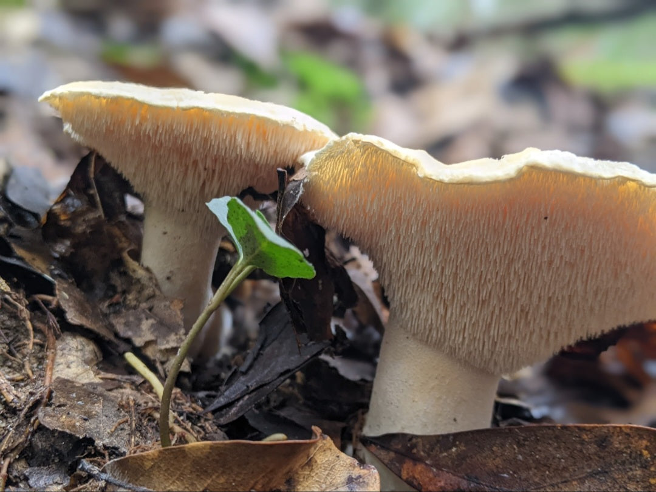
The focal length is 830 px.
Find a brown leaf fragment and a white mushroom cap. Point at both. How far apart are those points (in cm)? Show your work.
Brown leaf fragment: pixel (318, 288), depth: about 18.4 cm
White mushroom cap: pixel (186, 138), depth: about 16.9 cm
Offset in the image plane: about 4.1 cm
Depth offset = 18.4 - 16.9 = 1.5 cm
Distance = sqrt(offset in the image plane^2 + depth offset^2) = sqrt(4.1^2 + 1.5^2) = 4.4 cm
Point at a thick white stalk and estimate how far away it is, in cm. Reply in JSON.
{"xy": [183, 260], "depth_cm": 19.6}
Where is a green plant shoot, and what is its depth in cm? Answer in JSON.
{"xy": [250, 257], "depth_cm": 14.9}
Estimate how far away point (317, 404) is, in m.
0.192
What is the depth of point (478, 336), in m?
0.180
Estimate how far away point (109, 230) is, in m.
0.193
